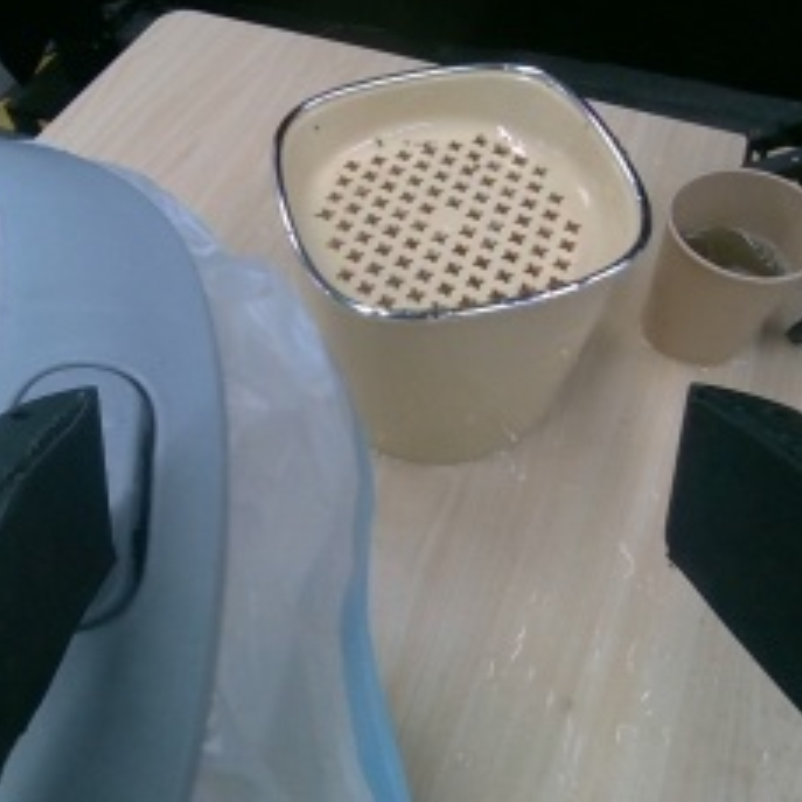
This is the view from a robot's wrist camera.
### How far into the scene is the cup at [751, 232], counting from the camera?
About 39.0 centimetres

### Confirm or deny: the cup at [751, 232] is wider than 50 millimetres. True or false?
True

